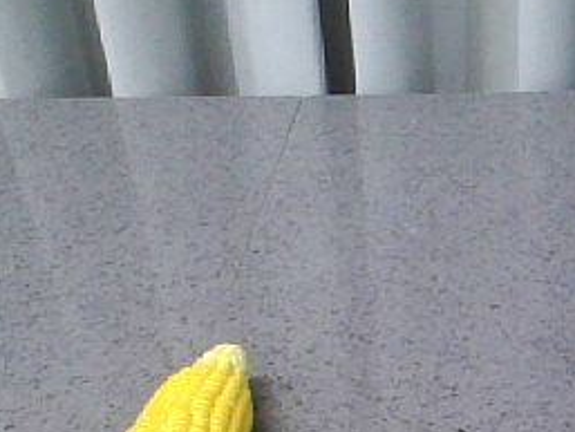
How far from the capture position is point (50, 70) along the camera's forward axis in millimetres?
829

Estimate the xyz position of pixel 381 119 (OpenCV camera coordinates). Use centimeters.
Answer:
(6.2, -6.4, 73.4)

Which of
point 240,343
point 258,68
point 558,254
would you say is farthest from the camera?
point 258,68

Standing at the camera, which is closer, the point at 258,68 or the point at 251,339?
the point at 251,339

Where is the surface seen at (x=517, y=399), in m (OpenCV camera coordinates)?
(0.100, 0.080, 0.468)

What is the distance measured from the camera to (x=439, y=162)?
0.67 m

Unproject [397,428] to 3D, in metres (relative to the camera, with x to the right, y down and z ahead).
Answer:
(0.046, 0.090, 0.461)

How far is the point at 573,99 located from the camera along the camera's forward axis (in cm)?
73.5

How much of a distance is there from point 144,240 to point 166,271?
3.8 cm

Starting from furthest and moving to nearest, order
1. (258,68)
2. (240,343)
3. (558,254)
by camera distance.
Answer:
1. (258,68)
2. (558,254)
3. (240,343)

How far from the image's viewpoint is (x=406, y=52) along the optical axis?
30.63 inches

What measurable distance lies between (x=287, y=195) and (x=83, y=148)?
15.4 cm

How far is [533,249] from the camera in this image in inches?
22.61

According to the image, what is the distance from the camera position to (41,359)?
0.53 m

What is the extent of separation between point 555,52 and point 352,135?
15.7 cm

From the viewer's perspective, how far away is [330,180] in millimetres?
665

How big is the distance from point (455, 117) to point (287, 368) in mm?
281

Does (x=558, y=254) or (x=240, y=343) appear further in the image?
(x=558, y=254)

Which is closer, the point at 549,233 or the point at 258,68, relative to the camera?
the point at 549,233

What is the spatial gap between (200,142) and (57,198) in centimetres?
10.1

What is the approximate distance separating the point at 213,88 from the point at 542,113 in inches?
9.84

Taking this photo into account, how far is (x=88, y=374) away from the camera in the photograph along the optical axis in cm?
51.8

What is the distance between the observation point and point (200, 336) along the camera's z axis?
1.761 feet
